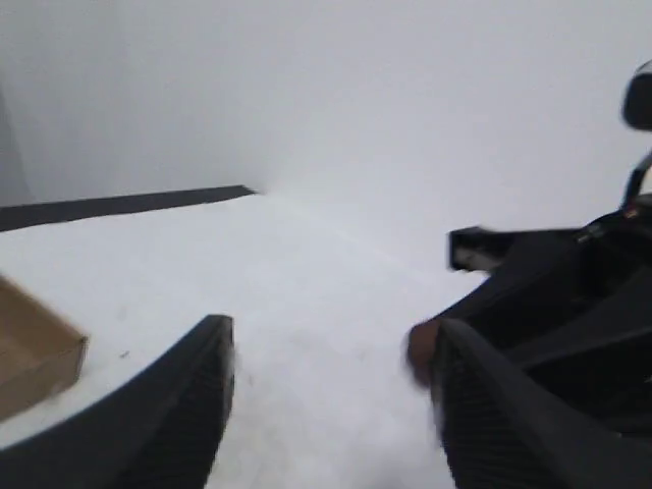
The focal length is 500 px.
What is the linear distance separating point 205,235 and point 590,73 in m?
0.51

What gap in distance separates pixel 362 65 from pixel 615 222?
0.63 m

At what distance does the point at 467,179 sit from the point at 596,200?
162 mm

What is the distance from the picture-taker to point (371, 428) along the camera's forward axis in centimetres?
40.3

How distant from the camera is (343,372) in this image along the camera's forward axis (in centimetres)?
45.9

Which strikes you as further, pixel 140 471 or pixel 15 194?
pixel 15 194

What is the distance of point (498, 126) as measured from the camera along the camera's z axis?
0.68 m

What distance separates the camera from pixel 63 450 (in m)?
0.07

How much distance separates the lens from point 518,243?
18.0 centimetres

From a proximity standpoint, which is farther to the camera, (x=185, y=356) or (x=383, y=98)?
(x=383, y=98)

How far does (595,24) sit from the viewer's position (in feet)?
1.96

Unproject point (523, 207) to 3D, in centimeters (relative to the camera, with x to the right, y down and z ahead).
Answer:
(26.6, -2.1, 68.5)

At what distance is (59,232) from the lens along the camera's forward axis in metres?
0.52

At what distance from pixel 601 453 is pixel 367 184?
2.402ft

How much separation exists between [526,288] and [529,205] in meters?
0.56

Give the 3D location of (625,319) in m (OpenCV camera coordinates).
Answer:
(0.080, 0.026, 0.136)

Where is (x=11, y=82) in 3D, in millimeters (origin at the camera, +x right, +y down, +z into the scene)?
(-729, -326, 1175)

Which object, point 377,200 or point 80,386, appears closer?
point 80,386

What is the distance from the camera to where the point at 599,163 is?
62.4cm

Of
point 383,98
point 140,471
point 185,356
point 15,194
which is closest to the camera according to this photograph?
point 140,471

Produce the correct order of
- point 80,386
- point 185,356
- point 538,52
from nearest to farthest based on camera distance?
1. point 185,356
2. point 80,386
3. point 538,52

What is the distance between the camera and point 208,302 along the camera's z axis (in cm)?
49.3

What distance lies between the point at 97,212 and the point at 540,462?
1.946 feet
